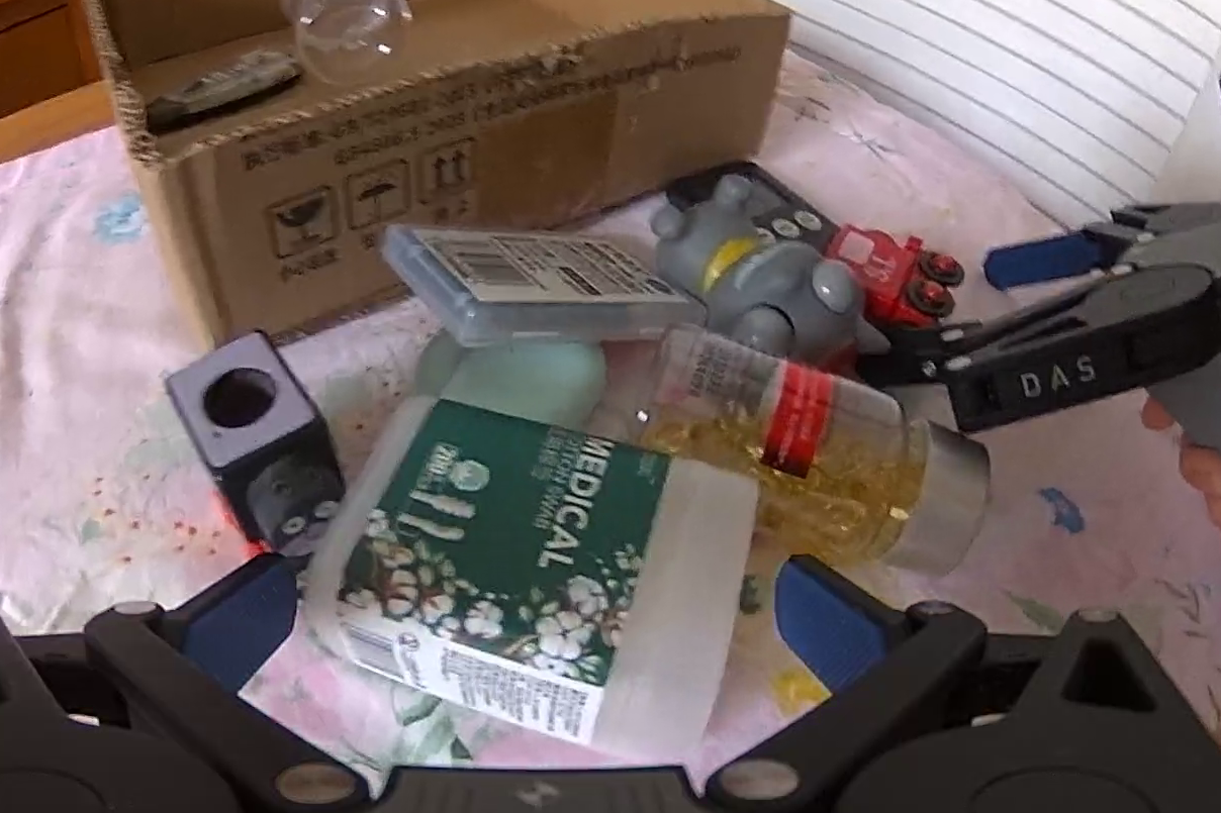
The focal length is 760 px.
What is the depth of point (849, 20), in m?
0.502
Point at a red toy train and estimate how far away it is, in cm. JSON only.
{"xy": [901, 274], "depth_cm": 23.8}
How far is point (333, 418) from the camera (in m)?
0.215
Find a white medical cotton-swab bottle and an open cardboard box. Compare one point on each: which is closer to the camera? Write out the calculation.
White medical cotton-swab bottle: pixel (537, 544), depth ≈ 14.6 cm
Open cardboard box: pixel (443, 127), depth ≈ 21.5 cm
Compare the depths: 14.6 < 21.5
Answer: white medical cotton-swab bottle
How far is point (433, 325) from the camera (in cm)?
24.5
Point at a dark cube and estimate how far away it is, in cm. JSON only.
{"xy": [252, 433], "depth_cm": 15.1}
